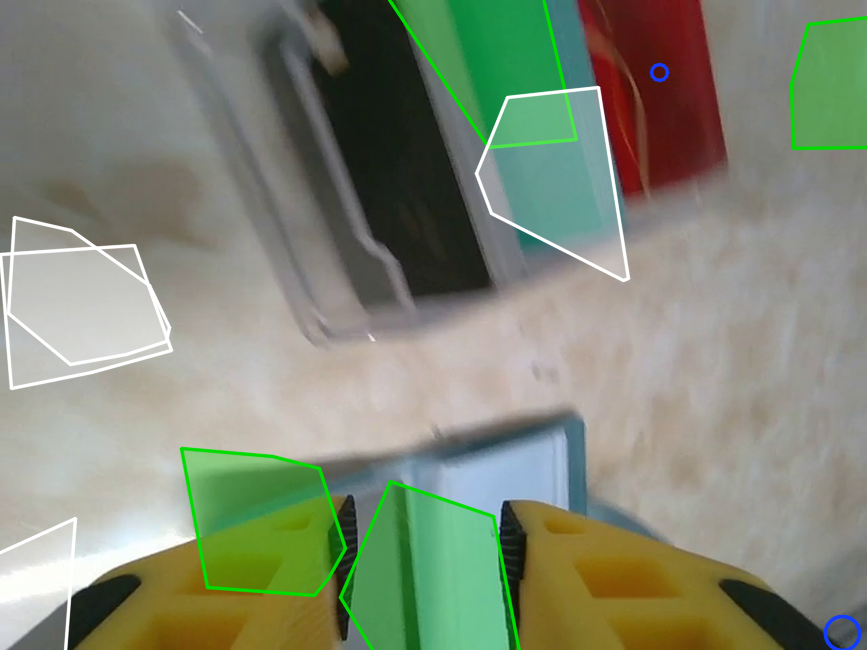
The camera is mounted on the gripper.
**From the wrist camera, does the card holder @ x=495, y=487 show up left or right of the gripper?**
right

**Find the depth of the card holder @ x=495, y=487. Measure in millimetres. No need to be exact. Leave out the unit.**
213

